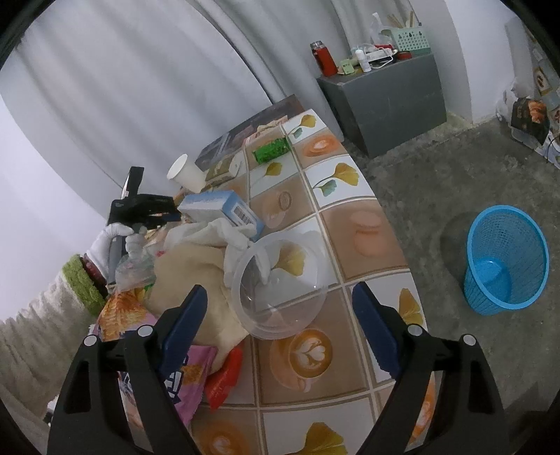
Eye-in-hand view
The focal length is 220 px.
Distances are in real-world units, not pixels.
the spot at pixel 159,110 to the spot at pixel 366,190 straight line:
114 centimeters
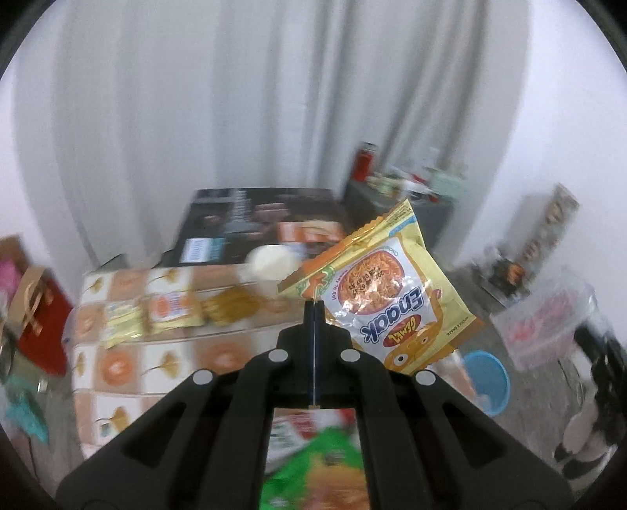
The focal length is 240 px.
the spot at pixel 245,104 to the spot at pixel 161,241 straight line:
75 centimeters
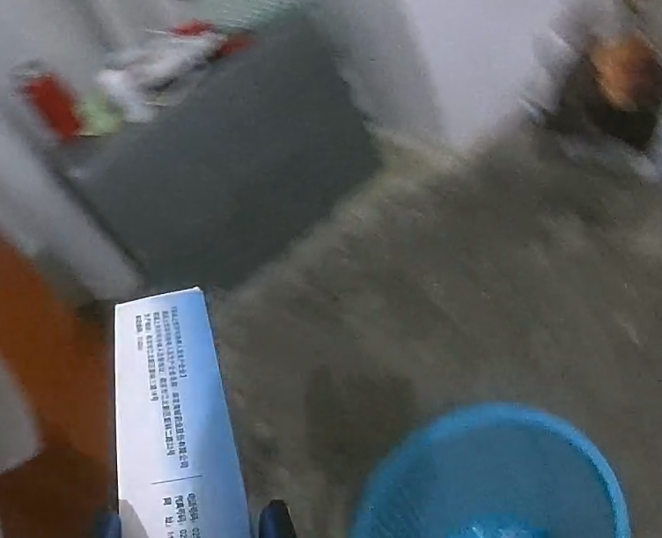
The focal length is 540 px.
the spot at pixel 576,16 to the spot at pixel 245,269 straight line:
105 centimeters
